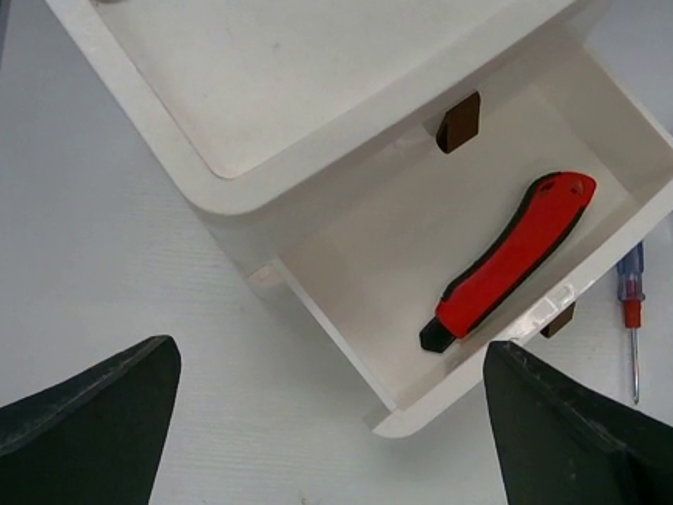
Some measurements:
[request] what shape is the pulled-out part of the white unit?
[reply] It's a rectangular, open-topped box.
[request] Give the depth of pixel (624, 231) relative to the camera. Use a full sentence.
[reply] In this image, the depth of pixel (624, 231) is roughly 35.3 cm.
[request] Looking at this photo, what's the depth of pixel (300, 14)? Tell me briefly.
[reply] In camera coordinates, pixel (300, 14) has a depth of 27.7 cm.
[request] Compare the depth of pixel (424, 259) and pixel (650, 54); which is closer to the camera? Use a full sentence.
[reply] Of pixel (424, 259) and pixel (650, 54), the shallower in depth is pixel (424, 259).
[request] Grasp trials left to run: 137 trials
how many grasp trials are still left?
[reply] 137 trials
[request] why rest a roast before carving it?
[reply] Resting helps the meat hold on to its juices when it's cut.
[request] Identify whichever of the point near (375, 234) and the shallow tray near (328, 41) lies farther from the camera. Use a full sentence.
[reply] Of the point near (375, 234) and the shallow tray near (328, 41), the camera is farther from the point near (375, 234).
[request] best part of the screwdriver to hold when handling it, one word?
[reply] Handle
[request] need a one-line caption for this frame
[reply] A red and black cutter lies in an open white drawer, with a screwdriver on the table beside it.
